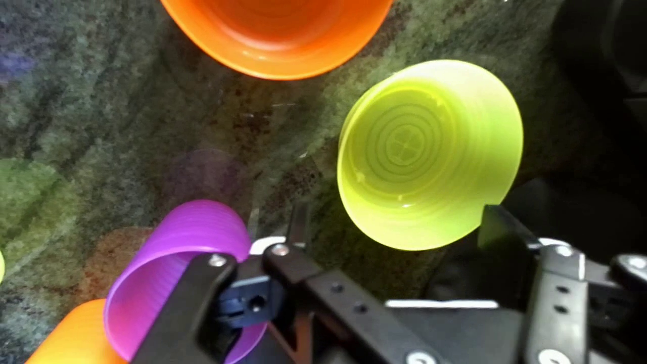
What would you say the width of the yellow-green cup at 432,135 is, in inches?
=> 4.5 in
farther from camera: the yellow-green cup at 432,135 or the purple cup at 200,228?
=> The yellow-green cup
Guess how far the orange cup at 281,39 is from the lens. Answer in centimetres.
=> 21.9 cm
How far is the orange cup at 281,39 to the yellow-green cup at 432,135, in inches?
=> 4.9 in
